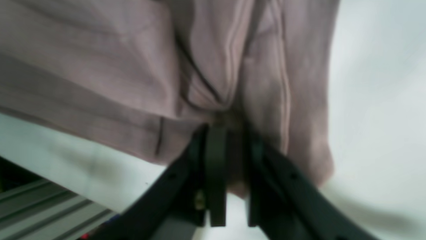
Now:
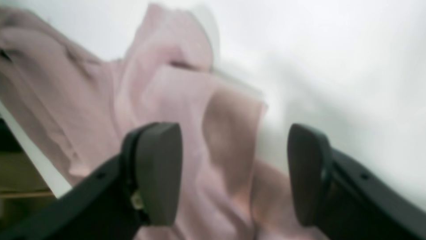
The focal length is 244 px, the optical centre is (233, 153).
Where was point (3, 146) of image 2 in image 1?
out of view
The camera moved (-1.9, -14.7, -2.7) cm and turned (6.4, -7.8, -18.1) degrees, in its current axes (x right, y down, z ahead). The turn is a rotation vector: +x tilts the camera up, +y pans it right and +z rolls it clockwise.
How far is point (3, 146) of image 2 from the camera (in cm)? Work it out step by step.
Match in image 1: out of view, so can't triangulate
Estimated depth: about 80.2 cm
